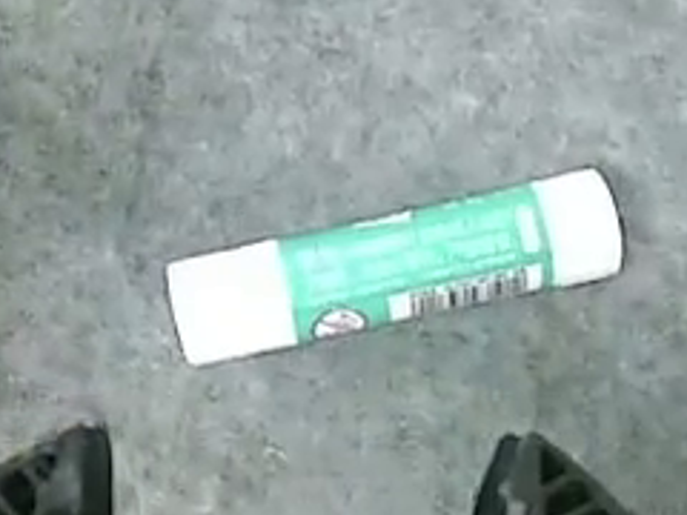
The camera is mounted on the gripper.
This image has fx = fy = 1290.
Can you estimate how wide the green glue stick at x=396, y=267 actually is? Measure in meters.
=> 0.020 meters.
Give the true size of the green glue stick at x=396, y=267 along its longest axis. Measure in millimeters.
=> 84 millimeters.
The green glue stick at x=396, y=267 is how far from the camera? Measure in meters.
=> 0.235 meters.
